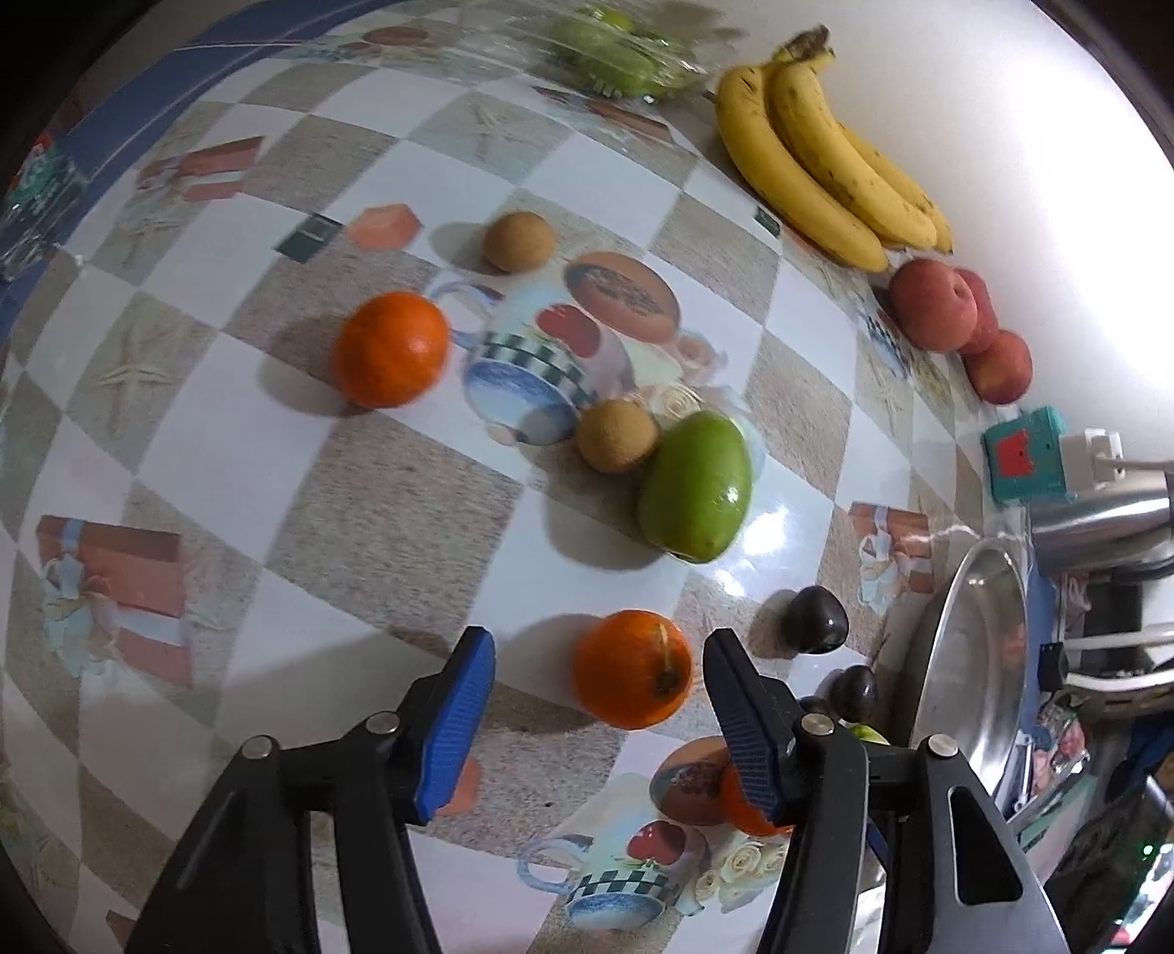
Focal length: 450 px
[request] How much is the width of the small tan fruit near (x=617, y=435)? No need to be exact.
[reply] 26 mm.
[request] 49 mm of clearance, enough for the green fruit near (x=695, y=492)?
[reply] Yes.
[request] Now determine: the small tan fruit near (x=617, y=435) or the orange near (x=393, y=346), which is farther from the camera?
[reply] The small tan fruit.
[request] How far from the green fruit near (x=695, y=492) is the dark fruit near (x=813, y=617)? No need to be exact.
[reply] 77 mm.
